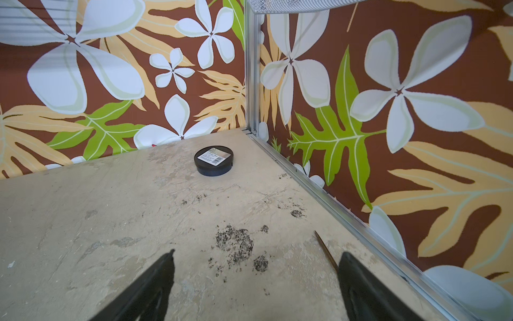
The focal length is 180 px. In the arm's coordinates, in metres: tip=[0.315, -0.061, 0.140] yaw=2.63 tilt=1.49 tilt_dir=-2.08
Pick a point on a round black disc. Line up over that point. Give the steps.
Round black disc: at (214, 161)
Going straight down, the gripper lands: below the picture
Error right in the picture ≈ -0.086 m
Error up in the picture ≈ 0.260 m
Picture right, in the arm's axes = (cos(yaw), sin(yaw)) = (cos(2.63), sin(2.63)) = (-0.872, 0.490)
Picture up, in the arm's axes = (-sin(yaw), cos(yaw)) = (-0.490, -0.872)
Move = error right × picture right + error up × picture up = -0.086 × (-0.872, 0.490) + 0.260 × (-0.490, -0.872) = (-0.052, -0.269) m
Goal = tip + move = (0.315, -0.061) + (-0.052, -0.269) = (0.263, -0.330) m
Length of the move = √((-0.052)² + (-0.269)²) = 0.274 m
Lined up to begin with (within 0.02 m)? 0.274 ≥ 0.02, so no
